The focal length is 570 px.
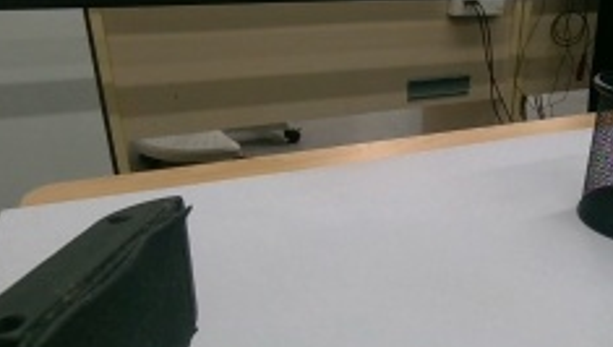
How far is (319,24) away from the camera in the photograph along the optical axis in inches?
59.26

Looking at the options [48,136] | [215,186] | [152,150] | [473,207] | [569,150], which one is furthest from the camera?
[152,150]

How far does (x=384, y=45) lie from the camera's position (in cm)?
157.8

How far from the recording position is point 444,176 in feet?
1.506

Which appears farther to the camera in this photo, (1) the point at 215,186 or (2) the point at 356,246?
(1) the point at 215,186

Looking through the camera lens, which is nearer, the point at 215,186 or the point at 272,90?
the point at 215,186

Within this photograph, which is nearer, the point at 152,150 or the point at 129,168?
the point at 129,168

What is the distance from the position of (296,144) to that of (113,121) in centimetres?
93.7

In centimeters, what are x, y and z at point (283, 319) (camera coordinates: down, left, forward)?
(7.5, 1.1, 29.5)

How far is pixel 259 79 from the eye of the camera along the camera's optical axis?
1527mm

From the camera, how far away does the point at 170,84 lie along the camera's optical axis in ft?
4.834

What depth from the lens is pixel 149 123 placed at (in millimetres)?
1504

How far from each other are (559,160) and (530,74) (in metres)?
1.392

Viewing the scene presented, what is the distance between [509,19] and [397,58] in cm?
37.6

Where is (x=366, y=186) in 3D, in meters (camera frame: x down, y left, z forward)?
(0.010, -0.048, 0.447)

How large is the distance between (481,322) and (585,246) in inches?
4.45

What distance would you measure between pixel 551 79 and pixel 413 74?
513 mm

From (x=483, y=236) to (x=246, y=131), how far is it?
2044 mm

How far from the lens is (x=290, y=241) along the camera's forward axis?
371mm

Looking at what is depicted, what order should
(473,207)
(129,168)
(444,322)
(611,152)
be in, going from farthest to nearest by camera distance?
(129,168) > (473,207) > (611,152) > (444,322)

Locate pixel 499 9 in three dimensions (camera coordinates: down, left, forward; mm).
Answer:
(-487, -569, 1611)

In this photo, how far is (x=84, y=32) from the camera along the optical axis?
1343 millimetres

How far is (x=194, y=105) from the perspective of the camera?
1.514 metres
